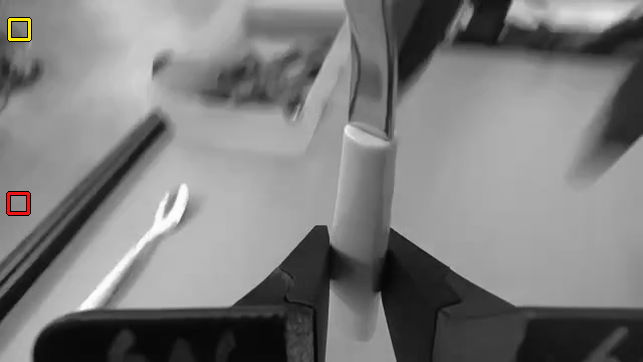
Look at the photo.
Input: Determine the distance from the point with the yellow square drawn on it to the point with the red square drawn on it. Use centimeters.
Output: About 191.4 cm.
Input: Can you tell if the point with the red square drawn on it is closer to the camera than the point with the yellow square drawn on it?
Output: Yes.
